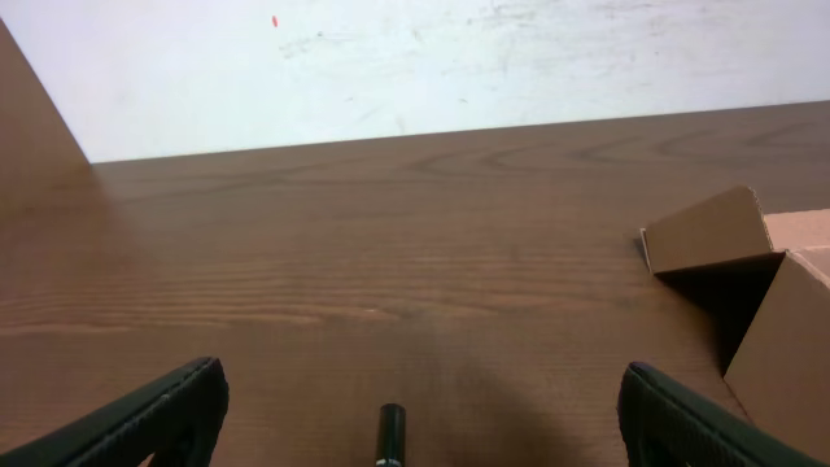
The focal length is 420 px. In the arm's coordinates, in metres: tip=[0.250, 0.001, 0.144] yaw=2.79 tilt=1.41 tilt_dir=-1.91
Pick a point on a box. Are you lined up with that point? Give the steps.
Box: at (721, 234)
Where the gripper would land, going straight down: below the image
Offset right in the image ≈ 0.169 m
Offset up in the image ≈ 0.139 m
Image right, in the arm's axes = (cos(yaw), sin(yaw)) = (cos(2.79), sin(2.79)) = (-0.939, 0.344)
Image up, in the arm's axes = (-sin(yaw), cos(yaw)) = (-0.344, -0.939)
Move = offset right * image right + offset up * image up = 0.169 * (-0.939, 0.344) + 0.139 * (-0.344, -0.939) = (-0.207, -0.072) m
Goal = tip + move = (0.250, 0.001) + (-0.207, -0.072) = (0.043, -0.071) m
Distance to move = sqrt((-0.207)^2 + (-0.072)^2) = 0.219 m
Lined up (within 0.02 m)? 0.219 >= 0.02, so no
